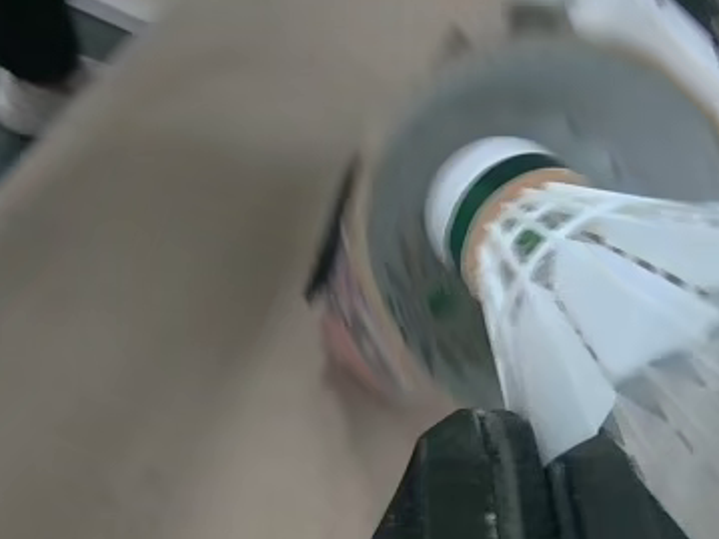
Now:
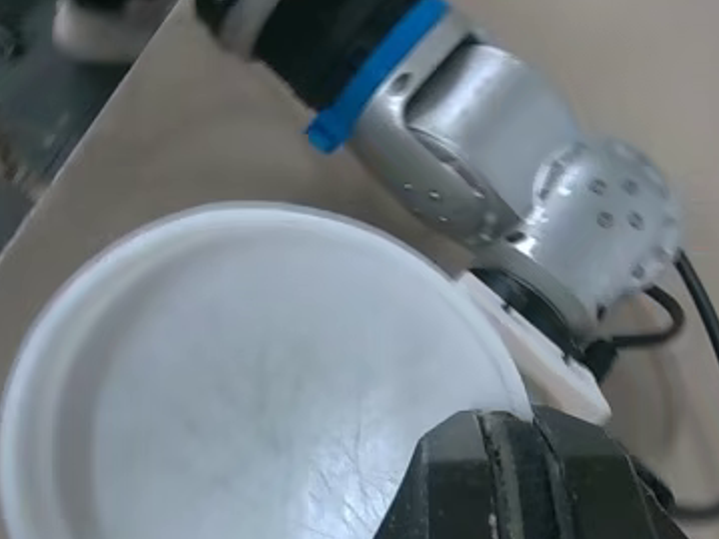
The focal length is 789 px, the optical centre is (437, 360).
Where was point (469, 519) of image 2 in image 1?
on the gripper
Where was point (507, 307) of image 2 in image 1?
hidden
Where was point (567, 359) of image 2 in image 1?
hidden
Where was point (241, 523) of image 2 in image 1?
out of view
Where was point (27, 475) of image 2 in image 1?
moved
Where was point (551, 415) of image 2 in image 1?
on the gripper
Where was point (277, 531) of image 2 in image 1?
out of view
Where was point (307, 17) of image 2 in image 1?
moved
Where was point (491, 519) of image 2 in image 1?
on the gripper
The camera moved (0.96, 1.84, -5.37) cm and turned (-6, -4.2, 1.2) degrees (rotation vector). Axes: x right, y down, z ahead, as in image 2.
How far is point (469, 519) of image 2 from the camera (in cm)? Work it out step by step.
Match in image 1: it moves with the camera, so can't triangulate
Depth: about 6.7 cm
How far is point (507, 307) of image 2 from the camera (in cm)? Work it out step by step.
Match in image 1: hidden, so can't triangulate
Depth: about 23.4 cm
